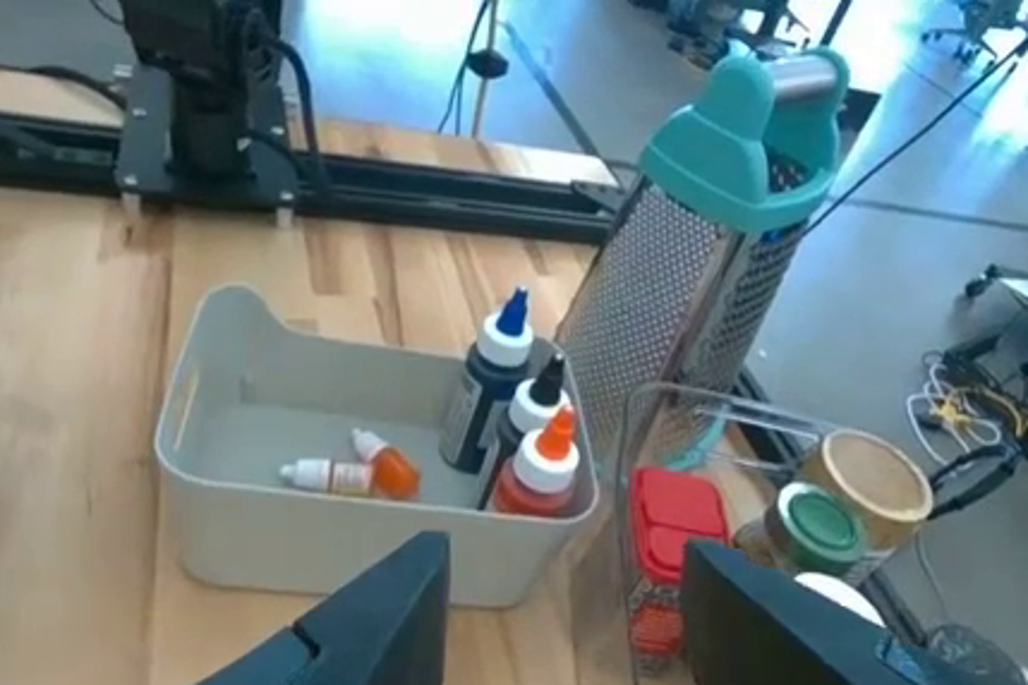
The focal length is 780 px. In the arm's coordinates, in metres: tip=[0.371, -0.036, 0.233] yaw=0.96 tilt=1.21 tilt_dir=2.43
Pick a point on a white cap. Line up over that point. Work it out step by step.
White cap: at (506, 350)
Spot straight below the gripper: below the image
Error right in the image ≈ 0.027 m
Error up in the image ≈ 0.258 m
Image right, in the arm's axes = (cos(yaw), sin(yaw)) = (cos(0.96), sin(0.96)) = (0.574, 0.819)
Image up, in the arm's axes = (-sin(yaw), cos(yaw)) = (-0.819, 0.574)
Move = error right × image right + error up × image up = 0.027 × (0.574, 0.819) + 0.258 × (-0.819, 0.574) = (-0.196, 0.170) m
Target = tip + move = (0.371, -0.036) + (-0.196, 0.170) = (0.175, 0.134) m
Length of the move = √((-0.196)² + 0.170²) = 0.259 m
Lined up to begin with (within 0.02 m)? 0.259 ≥ 0.02, so no
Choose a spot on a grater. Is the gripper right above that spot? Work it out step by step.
Grater: at (741, 156)
Spot straight below the gripper: below the image
Error right in the image ≈ 0.113 m
Error up in the image ≈ 0.293 m
Image right, in the arm's axes = (cos(yaw), sin(yaw)) = (cos(0.96), sin(0.96)) = (0.574, 0.819)
Image up, in the arm's axes = (-sin(yaw), cos(yaw)) = (-0.819, 0.574)
Move = error right × image right + error up × image up = 0.113 × (0.574, 0.819) + 0.293 × (-0.819, 0.574) = (-0.175, 0.261) m
Target = tip + move = (0.371, -0.036) + (-0.175, 0.261) = (0.196, 0.225) m
Length of the move = √((-0.175)² + 0.261²) = 0.314 m
Lined up (within 0.02 m)? 0.314 ≥ 0.02, so no
